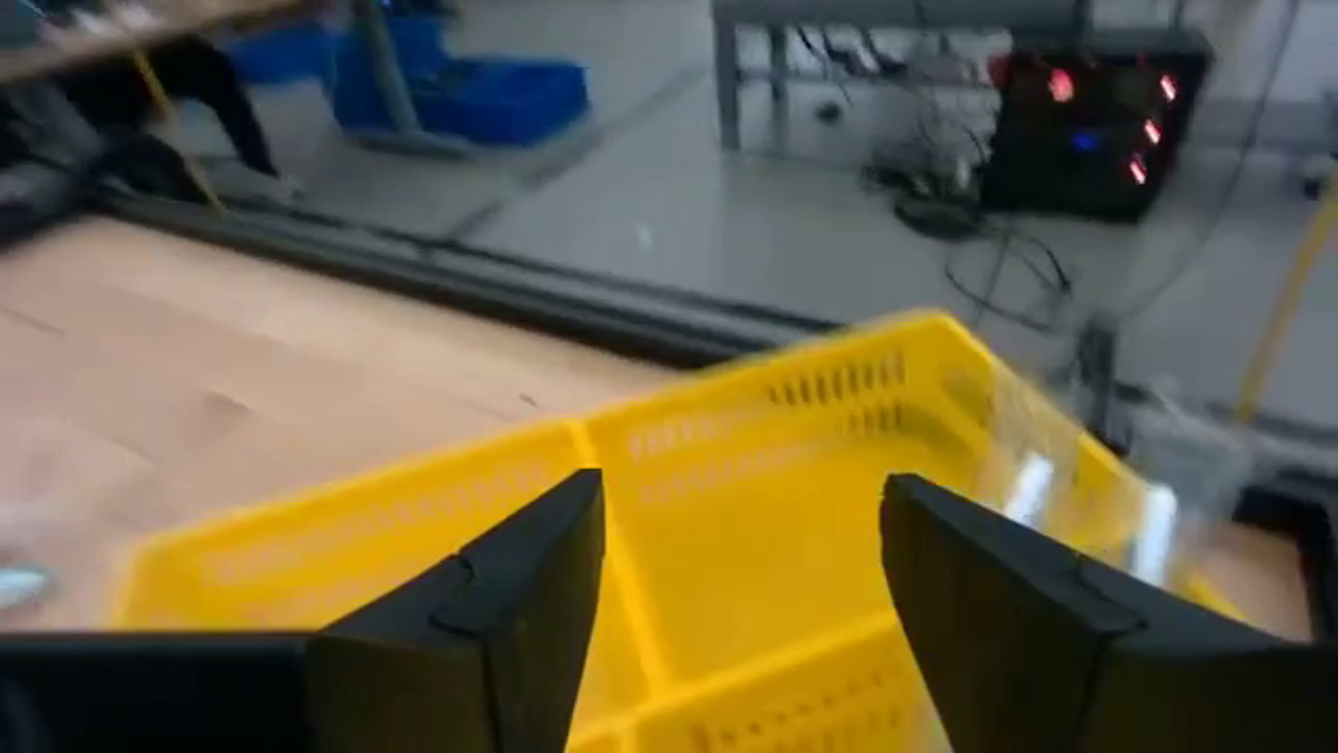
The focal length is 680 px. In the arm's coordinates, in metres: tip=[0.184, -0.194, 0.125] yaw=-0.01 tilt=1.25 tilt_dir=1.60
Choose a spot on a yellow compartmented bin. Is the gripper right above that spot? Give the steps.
Yellow compartmented bin: pixel (726, 630)
Going straight down, the gripper lands: below the picture
Gap right in the picture ≈ -0.008 m
Gap up in the picture ≈ 0.057 m
Picture right, in the arm's axes = (cos(yaw), sin(yaw)) = (cos(-0.01), sin(-0.01)) = (1.000, -0.010)
Picture up, in the arm's axes = (-sin(yaw), cos(yaw)) = (0.010, 1.000)
Move = gap right × picture right + gap up × picture up = -0.008 × (1.000, -0.010) + 0.057 × (0.010, 1.000) = (-0.007, 0.057) m
Target = tip + move = (0.184, -0.194) + (-0.007, 0.057) = (0.177, -0.137) m
Length of the move = √((-0.007)² + 0.057²) = 0.057 m
Lined up (within 0.02 m)? 0.057 ≥ 0.02, so no
